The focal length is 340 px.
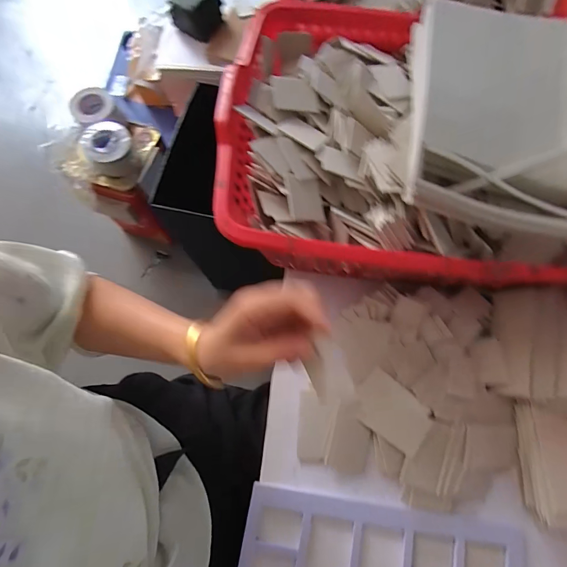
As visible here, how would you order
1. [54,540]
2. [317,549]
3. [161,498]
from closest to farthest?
[54,540] → [161,498] → [317,549]

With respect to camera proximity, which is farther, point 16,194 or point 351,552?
point 16,194

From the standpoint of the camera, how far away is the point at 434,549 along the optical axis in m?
0.38

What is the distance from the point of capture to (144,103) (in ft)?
4.99

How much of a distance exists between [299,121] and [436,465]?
0.47 meters

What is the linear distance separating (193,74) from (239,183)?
3.002 ft

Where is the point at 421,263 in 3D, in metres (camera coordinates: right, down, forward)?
(0.147, -0.019, 0.348)

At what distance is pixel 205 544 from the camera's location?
0.39 metres

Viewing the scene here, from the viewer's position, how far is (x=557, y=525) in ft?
1.15

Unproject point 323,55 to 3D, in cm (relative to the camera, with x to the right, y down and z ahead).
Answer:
(5.8, -29.1, 47.0)

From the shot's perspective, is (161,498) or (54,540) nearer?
(54,540)

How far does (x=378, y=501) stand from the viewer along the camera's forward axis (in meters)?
0.40

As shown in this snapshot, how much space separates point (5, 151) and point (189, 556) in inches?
82.09

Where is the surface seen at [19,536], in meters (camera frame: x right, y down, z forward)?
(-0.146, 0.144, 0.200)

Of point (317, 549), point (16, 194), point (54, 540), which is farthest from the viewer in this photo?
point (16, 194)

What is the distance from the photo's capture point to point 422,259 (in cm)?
34.7

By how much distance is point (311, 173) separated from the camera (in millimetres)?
420

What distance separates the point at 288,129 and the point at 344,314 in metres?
0.25

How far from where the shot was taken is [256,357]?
0.28m

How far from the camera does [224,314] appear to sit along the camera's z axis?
0.935ft

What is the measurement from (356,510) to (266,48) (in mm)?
614

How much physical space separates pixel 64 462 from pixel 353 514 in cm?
33.5
